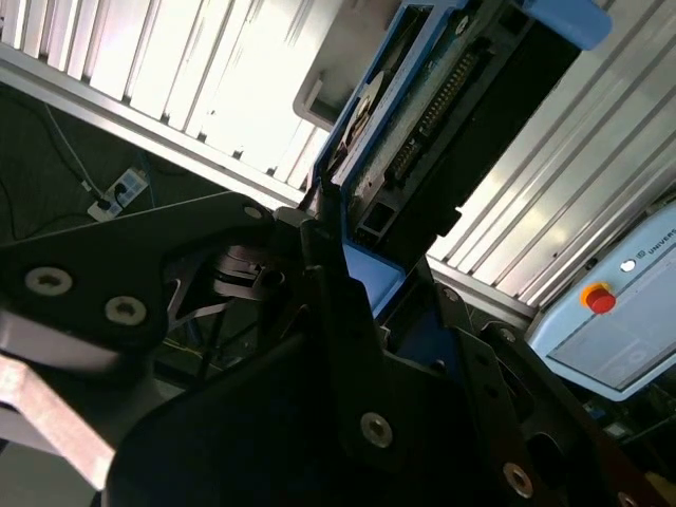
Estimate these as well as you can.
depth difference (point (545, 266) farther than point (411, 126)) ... 41.5 centimeters
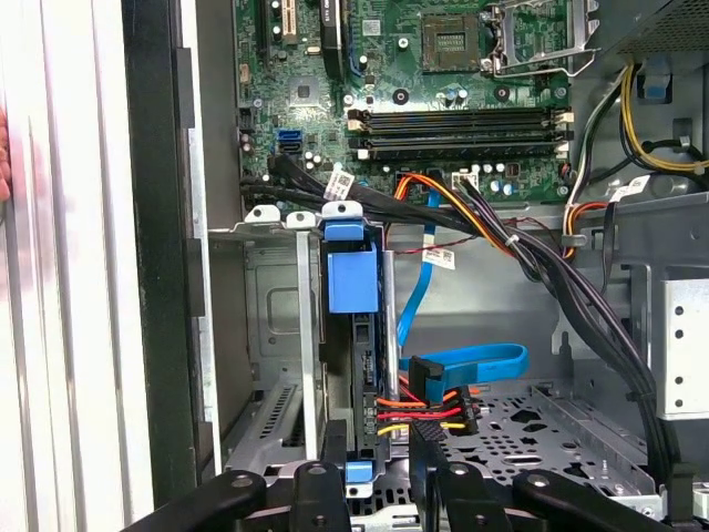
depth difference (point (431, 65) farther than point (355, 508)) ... 12.9 centimeters
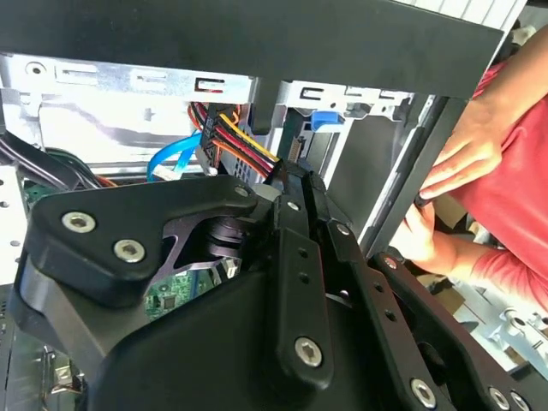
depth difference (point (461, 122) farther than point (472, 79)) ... 26.5 centimeters
